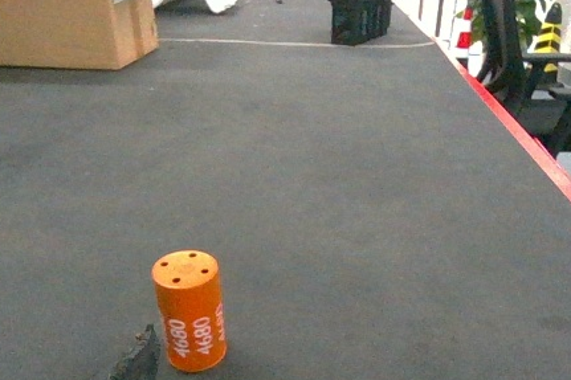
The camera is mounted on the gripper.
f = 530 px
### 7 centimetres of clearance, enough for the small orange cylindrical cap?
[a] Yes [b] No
a

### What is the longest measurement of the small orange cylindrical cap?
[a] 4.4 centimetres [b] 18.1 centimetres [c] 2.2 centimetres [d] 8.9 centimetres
d

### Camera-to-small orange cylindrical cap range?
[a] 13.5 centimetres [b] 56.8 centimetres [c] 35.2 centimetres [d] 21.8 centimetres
c

